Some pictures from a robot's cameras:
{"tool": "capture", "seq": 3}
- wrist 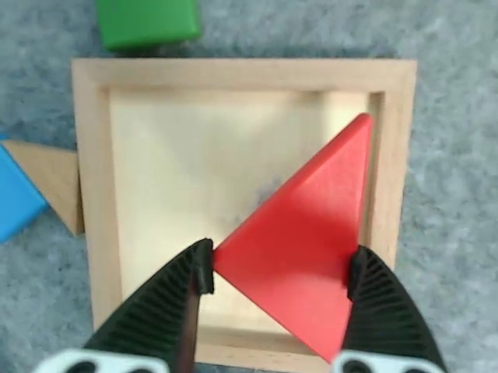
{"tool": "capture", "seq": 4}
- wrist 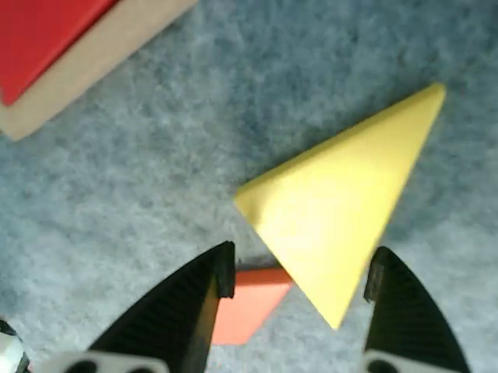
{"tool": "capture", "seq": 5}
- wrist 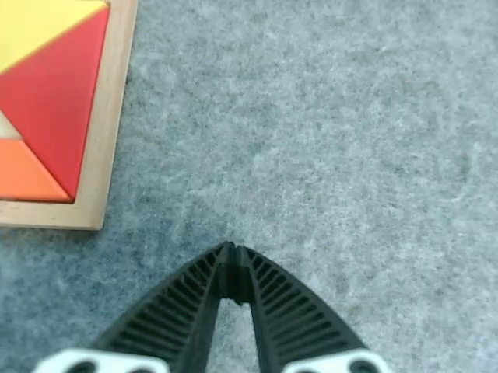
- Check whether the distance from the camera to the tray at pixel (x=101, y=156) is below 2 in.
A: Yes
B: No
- B
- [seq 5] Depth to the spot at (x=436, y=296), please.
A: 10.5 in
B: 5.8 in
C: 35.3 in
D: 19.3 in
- B
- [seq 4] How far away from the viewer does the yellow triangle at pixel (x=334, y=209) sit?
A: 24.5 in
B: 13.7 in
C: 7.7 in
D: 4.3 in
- D
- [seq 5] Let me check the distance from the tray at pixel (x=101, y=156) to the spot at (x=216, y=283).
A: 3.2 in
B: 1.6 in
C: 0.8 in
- A
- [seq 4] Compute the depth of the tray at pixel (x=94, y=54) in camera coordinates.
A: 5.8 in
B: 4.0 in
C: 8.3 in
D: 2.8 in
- B
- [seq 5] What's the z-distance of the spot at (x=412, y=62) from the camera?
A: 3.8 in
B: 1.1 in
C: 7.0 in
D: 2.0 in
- C
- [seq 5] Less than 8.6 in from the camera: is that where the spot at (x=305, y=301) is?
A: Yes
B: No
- A
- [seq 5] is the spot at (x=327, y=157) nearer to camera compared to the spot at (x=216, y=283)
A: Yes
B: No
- B
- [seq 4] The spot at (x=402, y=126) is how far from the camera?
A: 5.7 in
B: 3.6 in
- B
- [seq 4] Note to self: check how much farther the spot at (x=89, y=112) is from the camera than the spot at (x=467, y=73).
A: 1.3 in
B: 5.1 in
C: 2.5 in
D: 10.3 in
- A
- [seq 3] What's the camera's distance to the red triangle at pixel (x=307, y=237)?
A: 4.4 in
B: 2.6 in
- A
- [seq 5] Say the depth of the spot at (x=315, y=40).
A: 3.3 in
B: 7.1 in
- B
